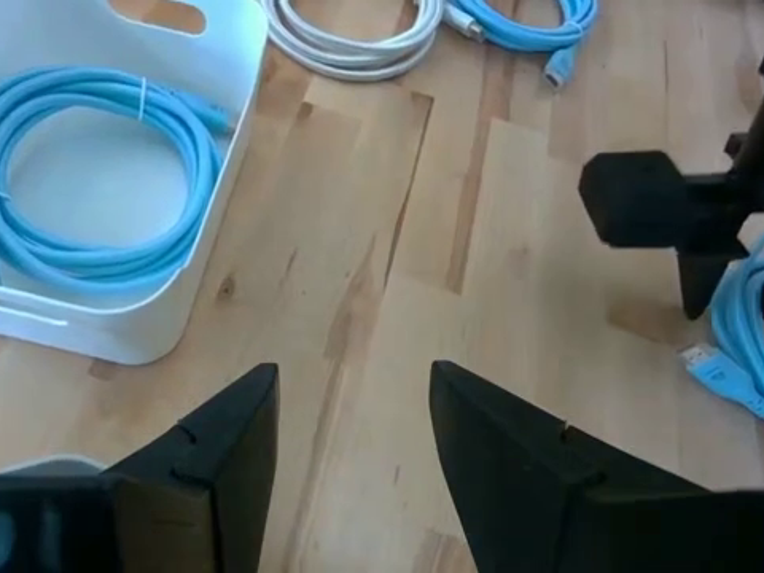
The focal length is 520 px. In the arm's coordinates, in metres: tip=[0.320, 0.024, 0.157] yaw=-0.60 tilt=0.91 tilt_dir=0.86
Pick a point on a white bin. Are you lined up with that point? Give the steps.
White bin: pixel (97, 167)
Going straight down, the gripper lands at: (284, 506)
Error right in the picture ~ -0.118 m
Error up in the picture ~ 0.187 m
Picture right, in the arm's axes = (cos(yaw), sin(yaw)) = (cos(-0.60), sin(-0.60)) = (0.825, -0.565)
Picture up, in the arm's axes = (-sin(yaw), cos(yaw)) = (0.565, 0.825)
Move = error right * picture right + error up * picture up = -0.118 * (0.825, -0.565) + 0.187 * (0.565, 0.825) = (0.008, 0.221) m
Target = tip + move = (0.320, 0.024) + (0.008, 0.221) = (0.328, 0.245) m
Length of the move = sqrt(0.008**2 + 0.221**2) = 0.221 m
Lined up (within 0.02 m)? 0.221 >= 0.02, so no
